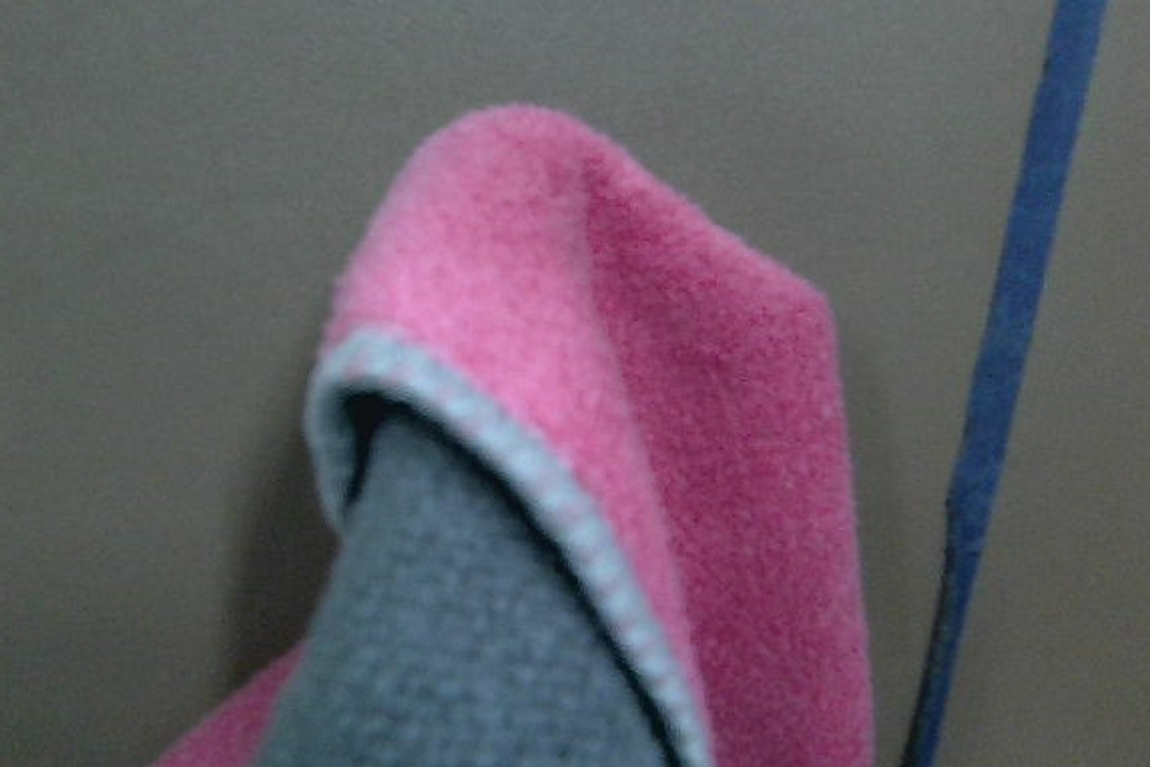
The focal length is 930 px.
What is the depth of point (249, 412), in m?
0.154
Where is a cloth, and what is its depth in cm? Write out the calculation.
Location: (723, 510)
Edges: (363, 239), (864, 632)
Size in the image = √((864 - 363)² + (632 - 239)²) = 637 px
Actual size ≈ 9.9 cm
Depth = focal length · actual size / size in the image = 930 · 9.9 / 637 = 14.5 cm
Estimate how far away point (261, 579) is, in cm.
15.8
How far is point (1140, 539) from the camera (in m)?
0.179
